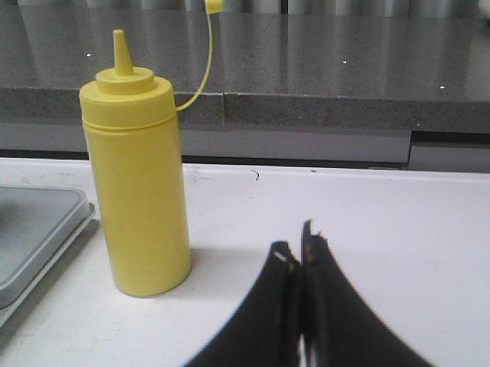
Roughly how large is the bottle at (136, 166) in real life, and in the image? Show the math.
Real span ≈ 20.0 cm
Endpoints: (116, 30), (156, 293)
Span in the image = √((156 − 116)² + (293 − 30)²) = 266 px
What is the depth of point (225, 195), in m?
0.504
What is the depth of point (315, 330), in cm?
7.6
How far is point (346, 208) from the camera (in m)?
0.486
